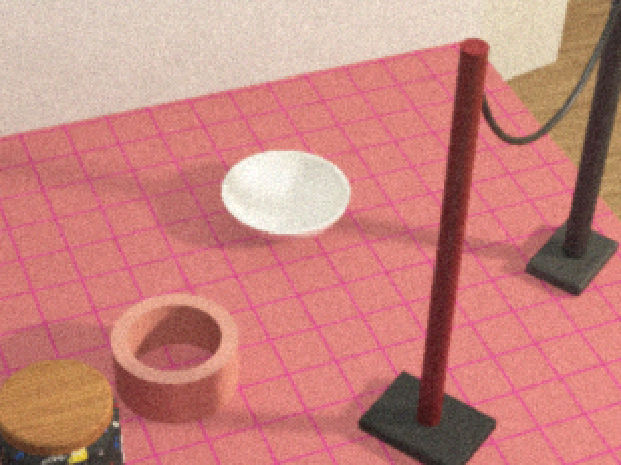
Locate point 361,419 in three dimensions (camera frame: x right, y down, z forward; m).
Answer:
(0.042, 0.152, 1.160)

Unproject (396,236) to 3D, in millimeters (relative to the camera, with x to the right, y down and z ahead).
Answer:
(80, 4, 1347)

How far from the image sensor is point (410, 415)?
1.163m

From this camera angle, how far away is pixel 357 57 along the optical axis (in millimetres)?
1547

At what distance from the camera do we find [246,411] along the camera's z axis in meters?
1.182

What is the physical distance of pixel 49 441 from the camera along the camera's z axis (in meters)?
1.005

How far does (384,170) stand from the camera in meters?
1.419

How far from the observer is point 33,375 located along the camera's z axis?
1.051 metres

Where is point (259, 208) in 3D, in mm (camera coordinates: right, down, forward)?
(-48, -23, 1365)

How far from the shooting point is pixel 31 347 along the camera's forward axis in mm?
1231

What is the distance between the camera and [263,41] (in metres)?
1.486

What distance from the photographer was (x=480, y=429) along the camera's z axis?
115.3cm
